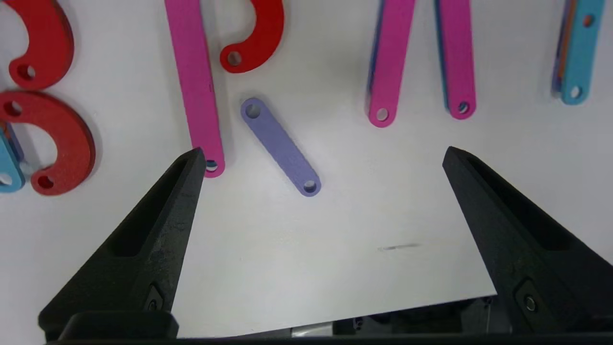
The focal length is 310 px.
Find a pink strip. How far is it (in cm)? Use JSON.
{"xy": [188, 36], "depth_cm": 18.9}
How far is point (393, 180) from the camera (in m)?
0.252
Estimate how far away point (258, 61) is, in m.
0.204
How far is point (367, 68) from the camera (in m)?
0.220
